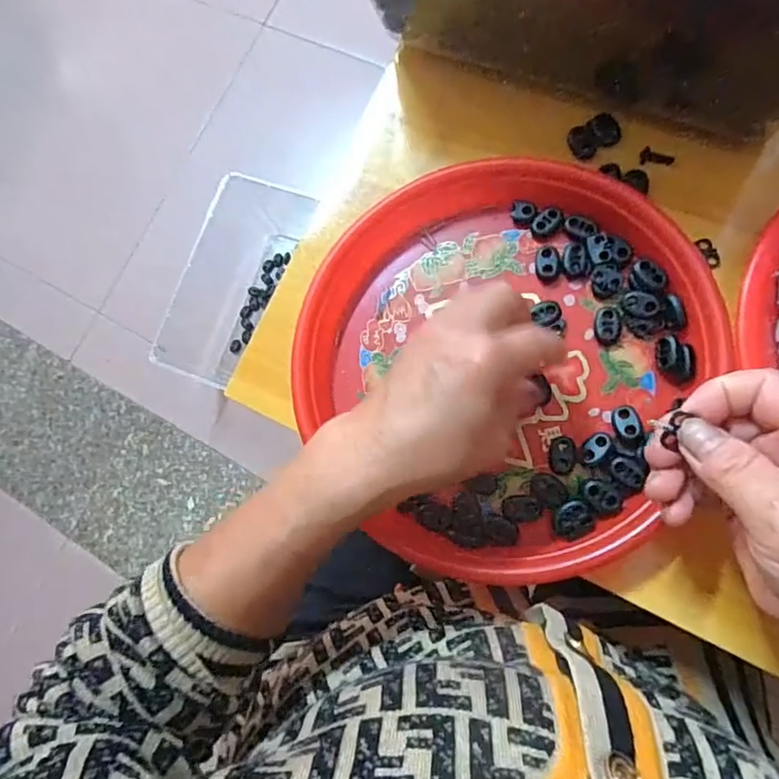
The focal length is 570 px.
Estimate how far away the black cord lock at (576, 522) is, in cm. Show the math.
Endpoints: (552, 519), (595, 519)
True size ~ 2.4 cm
Apparent size = 595 - 552 = 43 px
Distance from the camera = focal length * true size / apparent size = 570 * 2.4 / 43 = 31.8 cm
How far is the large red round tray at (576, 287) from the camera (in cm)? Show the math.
Endpoints: (290, 364), (735, 364)
True size ~ 26.2 cm
Apparent size = 735 - 290 = 445 px
Distance from the camera = focal length * true size / apparent size = 570 * 26.2 / 445 = 33.6 cm
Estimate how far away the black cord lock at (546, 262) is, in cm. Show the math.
Endpoints: (548, 245), (548, 283)
True size ~ 2.3 cm
Apparent size = 283 - 245 = 38 px
Distance from the camera = focal length * true size / apparent size = 570 * 2.3 / 38 = 34.5 cm
